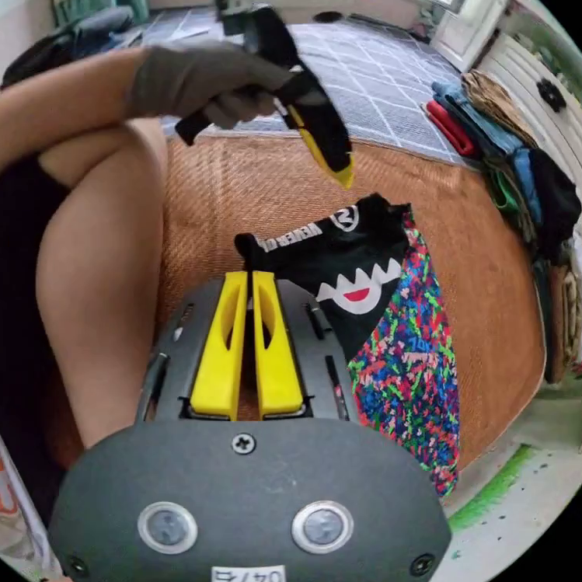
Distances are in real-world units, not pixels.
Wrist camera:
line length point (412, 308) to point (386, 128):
19 in.
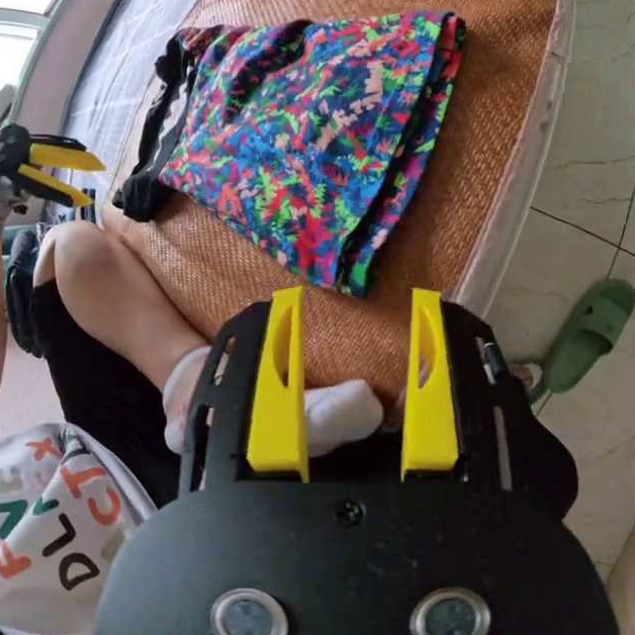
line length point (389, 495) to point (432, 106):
9 in.
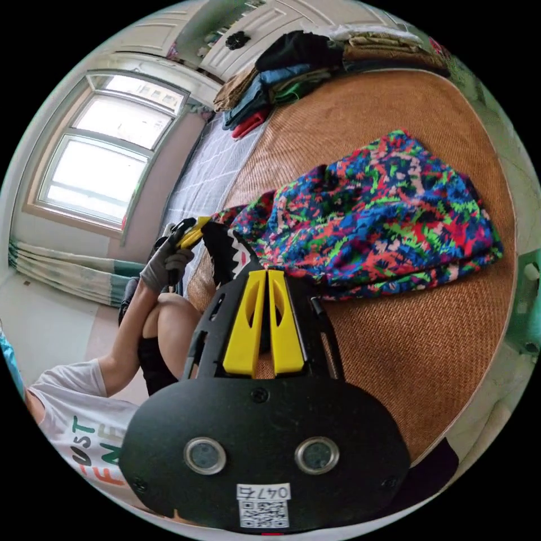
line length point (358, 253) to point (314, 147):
12 in.
